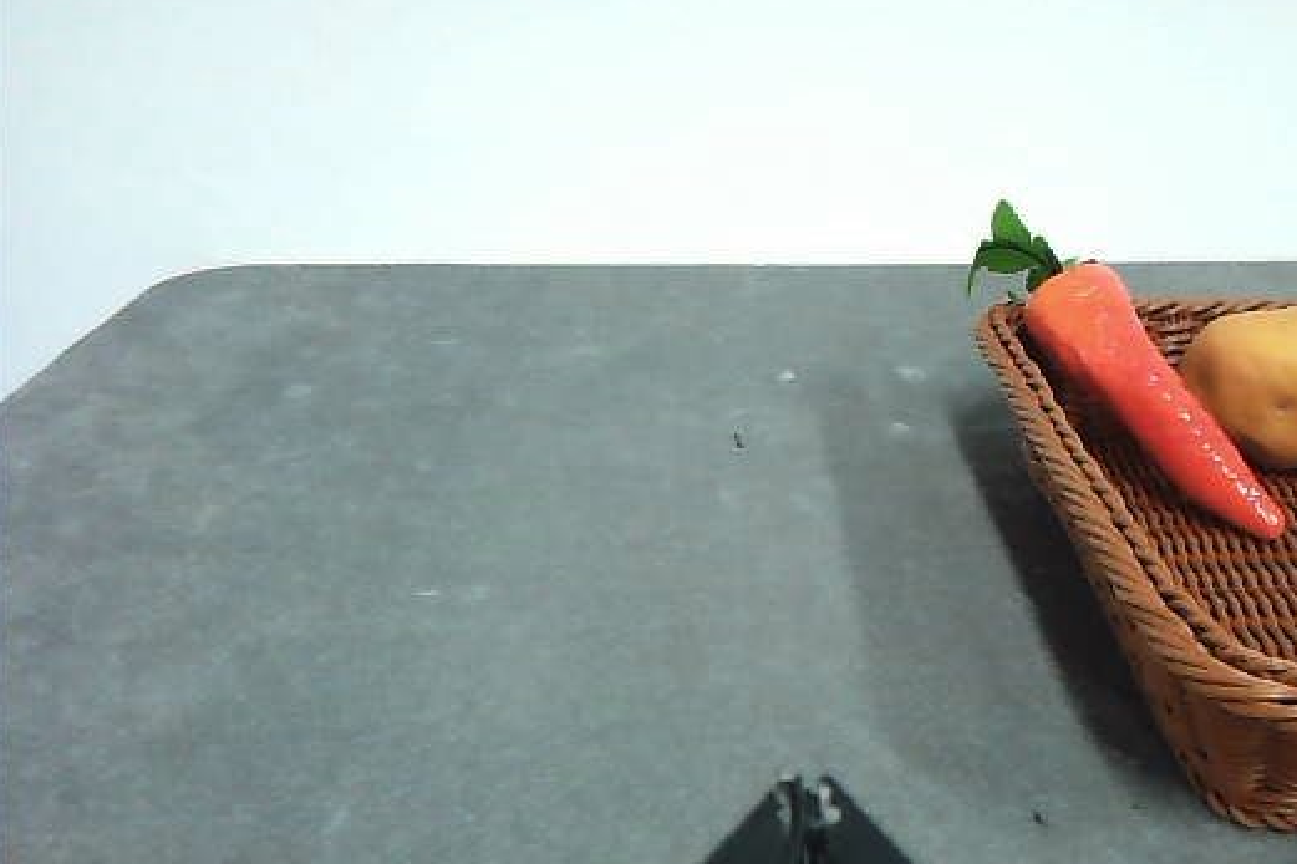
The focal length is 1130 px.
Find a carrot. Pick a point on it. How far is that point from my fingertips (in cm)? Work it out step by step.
Where the fingertips would meet: pixel (807, 815), depth: about 13.3 cm
Carrot: pixel (1079, 317), depth: about 44.5 cm
Forward = object depth - fingertip depth = 44.5 - 13.3 = 31.2 cm
Right of the fingertips: about 10.7 cm
Down from the fingertips: about -13.3 cm
Distance = sqrt(forward^2 + right^2 + down^2) = sqrt(31.2^2 + 10.7^2 + (-13.3)^2) = 35.6 cm
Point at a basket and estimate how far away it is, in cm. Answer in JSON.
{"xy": [1295, 698], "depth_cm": 25.0}
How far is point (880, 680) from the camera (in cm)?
35.7
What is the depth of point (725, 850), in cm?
10.9
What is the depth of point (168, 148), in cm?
67.0
